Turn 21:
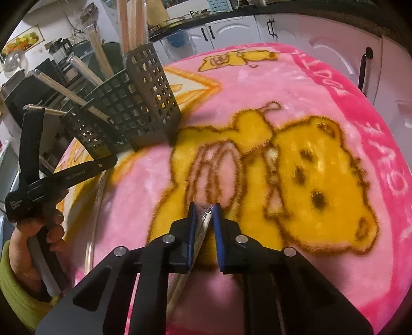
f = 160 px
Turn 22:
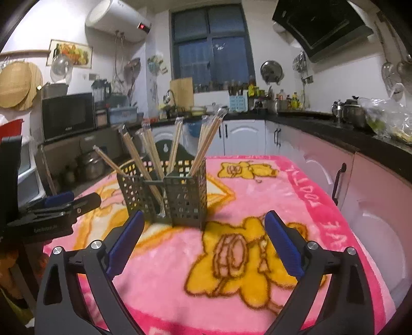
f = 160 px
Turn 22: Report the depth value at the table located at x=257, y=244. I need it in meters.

0.235

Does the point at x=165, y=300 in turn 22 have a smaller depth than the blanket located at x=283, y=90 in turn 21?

Yes.

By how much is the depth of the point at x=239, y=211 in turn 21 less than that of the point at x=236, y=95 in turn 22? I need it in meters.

1.714

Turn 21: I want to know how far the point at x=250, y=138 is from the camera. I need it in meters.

0.158

